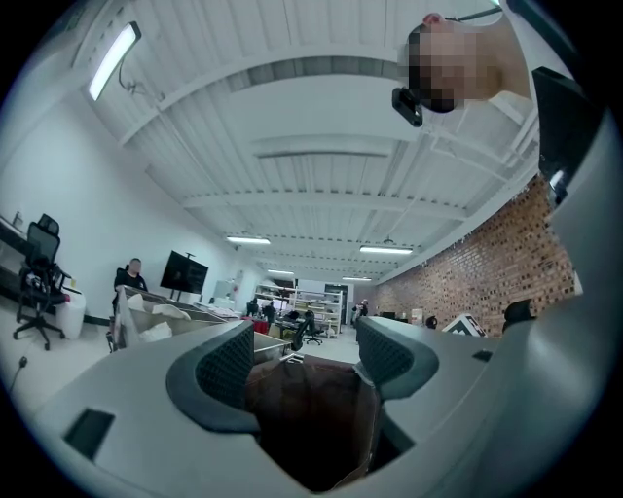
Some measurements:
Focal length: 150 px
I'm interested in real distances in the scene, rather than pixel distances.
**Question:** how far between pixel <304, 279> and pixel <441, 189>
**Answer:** 15.7 feet

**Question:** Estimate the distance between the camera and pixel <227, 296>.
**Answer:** 12.7 feet

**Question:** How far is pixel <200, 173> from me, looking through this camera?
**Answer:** 6.6 feet

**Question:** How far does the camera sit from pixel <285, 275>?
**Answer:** 17.7 feet

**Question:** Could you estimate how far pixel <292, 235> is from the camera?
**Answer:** 13.2 feet

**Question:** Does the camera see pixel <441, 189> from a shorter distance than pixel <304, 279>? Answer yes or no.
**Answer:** Yes

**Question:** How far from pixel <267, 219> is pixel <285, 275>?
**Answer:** 8.9 feet

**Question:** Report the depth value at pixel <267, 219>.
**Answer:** 10.8 feet

